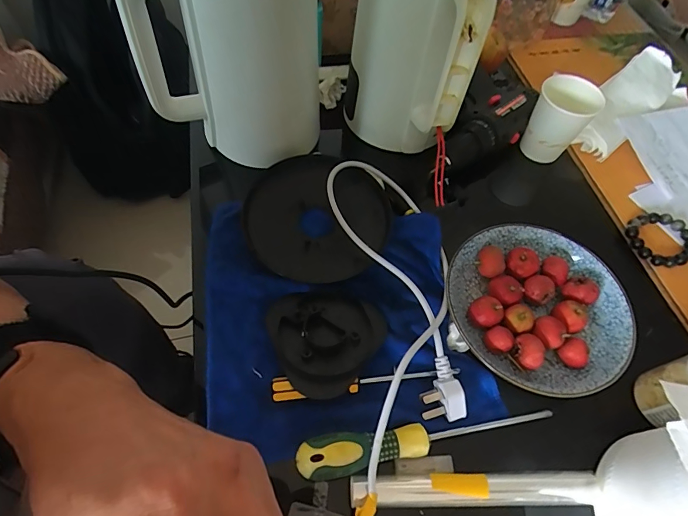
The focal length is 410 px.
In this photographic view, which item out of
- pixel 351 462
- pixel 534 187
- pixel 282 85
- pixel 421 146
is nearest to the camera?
pixel 351 462

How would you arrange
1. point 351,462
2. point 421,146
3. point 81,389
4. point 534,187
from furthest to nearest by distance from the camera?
point 534,187 > point 421,146 > point 351,462 > point 81,389

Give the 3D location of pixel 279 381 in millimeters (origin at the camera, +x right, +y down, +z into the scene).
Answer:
(-56, 108, 359)

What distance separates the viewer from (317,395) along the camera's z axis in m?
0.360

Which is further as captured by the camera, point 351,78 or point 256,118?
point 351,78

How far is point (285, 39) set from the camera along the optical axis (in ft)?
1.310

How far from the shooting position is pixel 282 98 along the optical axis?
0.458 meters

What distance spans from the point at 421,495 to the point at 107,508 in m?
0.252

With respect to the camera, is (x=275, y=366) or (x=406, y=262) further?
(x=406, y=262)

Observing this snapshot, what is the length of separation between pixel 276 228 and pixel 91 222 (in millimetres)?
810

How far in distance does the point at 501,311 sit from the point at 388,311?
0.106 m

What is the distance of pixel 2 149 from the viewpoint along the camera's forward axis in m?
0.667

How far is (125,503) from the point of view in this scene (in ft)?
0.469

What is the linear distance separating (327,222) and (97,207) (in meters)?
0.788

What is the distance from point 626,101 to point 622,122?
0.044m

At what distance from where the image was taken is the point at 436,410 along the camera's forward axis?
14.33 inches

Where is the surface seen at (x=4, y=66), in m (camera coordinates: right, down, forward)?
(-0.521, -0.294, 0.636)

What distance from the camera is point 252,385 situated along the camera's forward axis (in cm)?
37.3

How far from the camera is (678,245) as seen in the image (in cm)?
47.7

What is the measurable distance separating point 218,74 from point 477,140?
0.301m

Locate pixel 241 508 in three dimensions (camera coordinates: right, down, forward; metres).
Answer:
(-0.040, 0.097, 0.159)

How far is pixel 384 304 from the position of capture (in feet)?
1.351

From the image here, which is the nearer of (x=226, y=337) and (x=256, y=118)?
(x=226, y=337)
